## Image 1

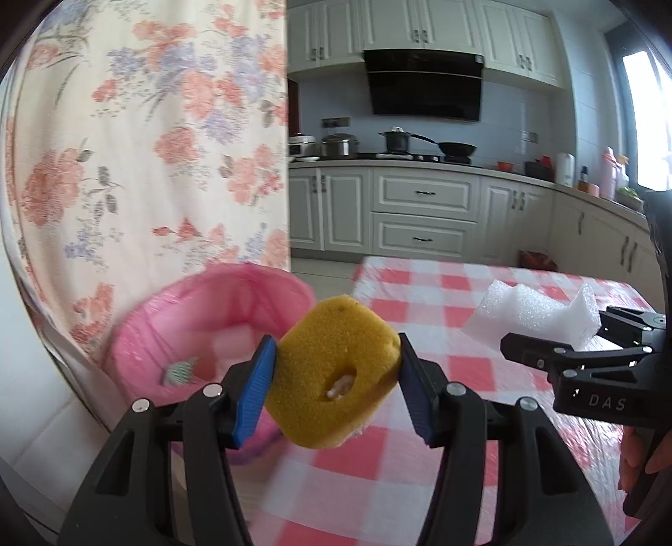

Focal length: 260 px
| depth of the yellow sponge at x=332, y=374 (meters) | 0.100 |
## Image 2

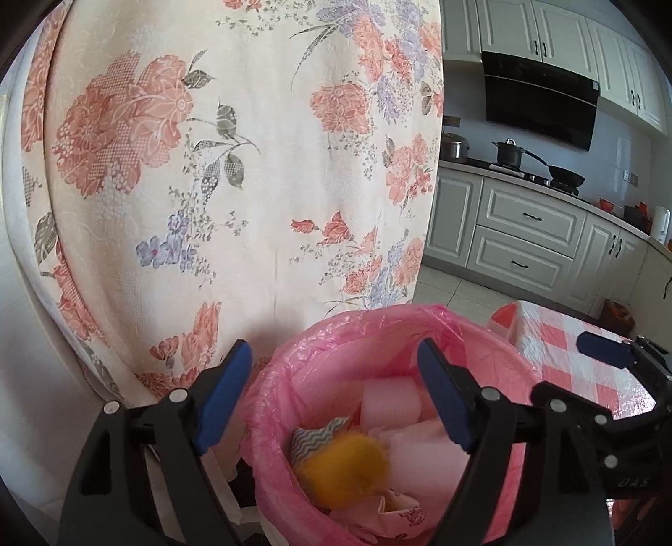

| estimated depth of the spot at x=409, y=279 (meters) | 0.610 |
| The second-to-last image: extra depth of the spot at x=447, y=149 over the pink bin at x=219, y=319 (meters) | 1.207 |
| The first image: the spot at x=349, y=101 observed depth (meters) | 1.903 |
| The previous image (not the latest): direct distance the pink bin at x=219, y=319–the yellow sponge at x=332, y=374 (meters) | 0.324 |
